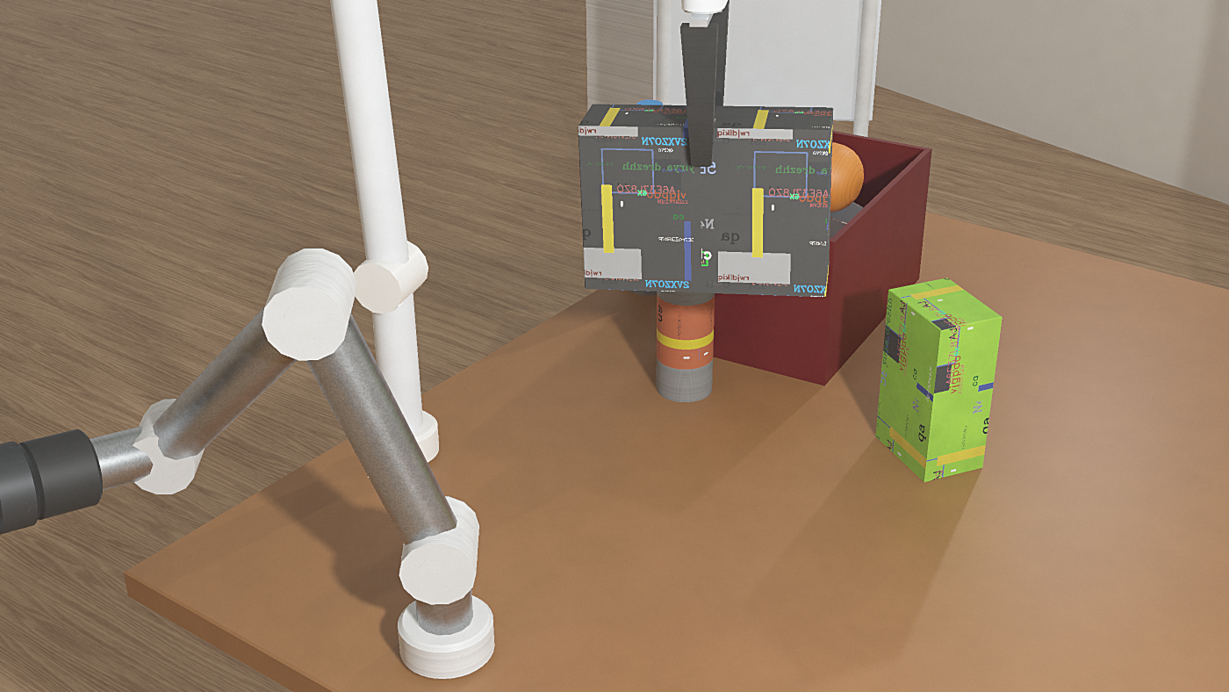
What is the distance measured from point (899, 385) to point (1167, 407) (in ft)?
1.07

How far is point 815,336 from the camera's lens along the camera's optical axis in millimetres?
1622

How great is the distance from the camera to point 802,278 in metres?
1.26

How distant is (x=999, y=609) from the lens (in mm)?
1306

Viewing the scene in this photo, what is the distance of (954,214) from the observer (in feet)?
12.81

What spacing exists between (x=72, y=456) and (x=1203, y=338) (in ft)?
3.99

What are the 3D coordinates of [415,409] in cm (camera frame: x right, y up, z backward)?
(-19.5, -6.2, -149.1)

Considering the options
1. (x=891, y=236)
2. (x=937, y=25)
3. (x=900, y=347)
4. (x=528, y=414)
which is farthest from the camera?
(x=937, y=25)

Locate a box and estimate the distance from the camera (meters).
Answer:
(937, 378), 1.421 meters

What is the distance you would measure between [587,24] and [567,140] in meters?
0.64

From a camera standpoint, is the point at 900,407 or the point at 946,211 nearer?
the point at 900,407

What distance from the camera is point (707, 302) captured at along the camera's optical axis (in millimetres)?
1568

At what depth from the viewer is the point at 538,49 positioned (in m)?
5.14

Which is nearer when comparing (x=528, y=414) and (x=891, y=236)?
(x=528, y=414)

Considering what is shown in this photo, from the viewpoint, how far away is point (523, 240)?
378.3 centimetres

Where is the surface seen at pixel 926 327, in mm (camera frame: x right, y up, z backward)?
(291, 17, -1419)

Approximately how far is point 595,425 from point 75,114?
3518mm

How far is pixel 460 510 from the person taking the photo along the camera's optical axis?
1218 millimetres
